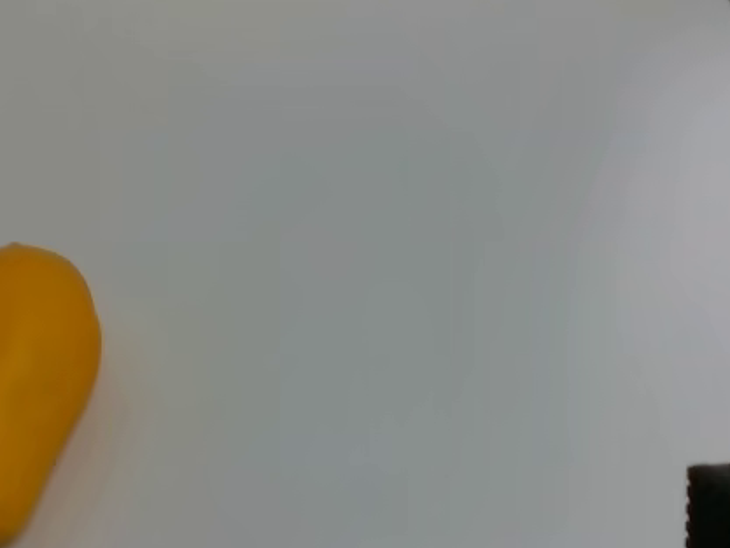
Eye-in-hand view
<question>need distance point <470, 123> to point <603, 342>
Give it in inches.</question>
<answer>About 5.6 inches apart.</answer>
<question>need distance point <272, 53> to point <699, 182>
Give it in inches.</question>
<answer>About 8.7 inches apart.</answer>
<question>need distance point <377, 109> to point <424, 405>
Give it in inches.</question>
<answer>About 6.9 inches apart.</answer>
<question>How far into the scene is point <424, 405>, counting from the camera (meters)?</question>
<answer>It's roughly 0.411 meters from the lens.</answer>
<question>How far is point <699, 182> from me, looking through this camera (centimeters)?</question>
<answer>About 49.3 centimeters from the camera.</answer>
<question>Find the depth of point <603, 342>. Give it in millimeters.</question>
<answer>I'd estimate 432 millimeters.</answer>
